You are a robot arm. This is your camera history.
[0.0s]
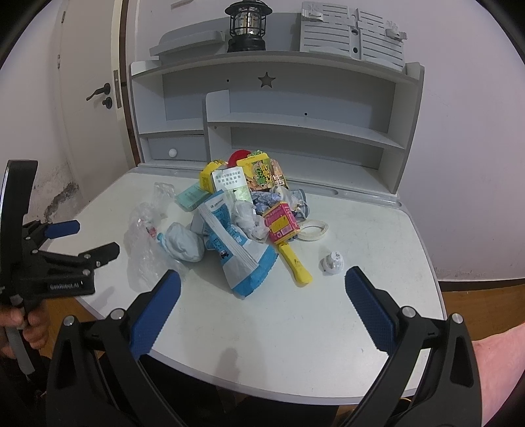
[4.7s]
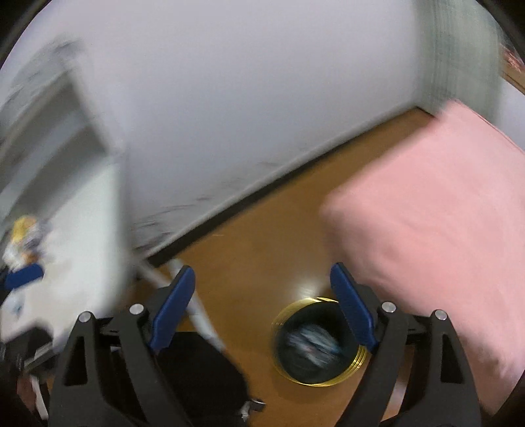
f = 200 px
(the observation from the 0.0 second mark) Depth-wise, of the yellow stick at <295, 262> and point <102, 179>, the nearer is the yellow stick at <295, 262>.
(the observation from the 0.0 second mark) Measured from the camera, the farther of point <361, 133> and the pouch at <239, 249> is point <361, 133>.
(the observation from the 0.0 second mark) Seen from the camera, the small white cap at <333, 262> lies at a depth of 25.3 cm.
